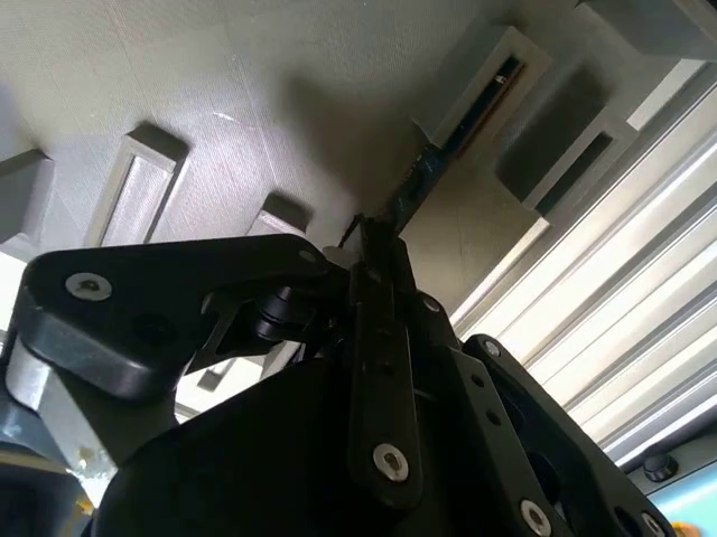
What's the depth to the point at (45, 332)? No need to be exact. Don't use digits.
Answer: Sixty-five millimetres
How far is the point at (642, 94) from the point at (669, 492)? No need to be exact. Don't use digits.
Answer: One hundred ninety-five millimetres
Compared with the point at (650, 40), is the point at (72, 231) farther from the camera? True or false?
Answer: True
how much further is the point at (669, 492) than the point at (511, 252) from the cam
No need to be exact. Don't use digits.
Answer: Forty-one millimetres
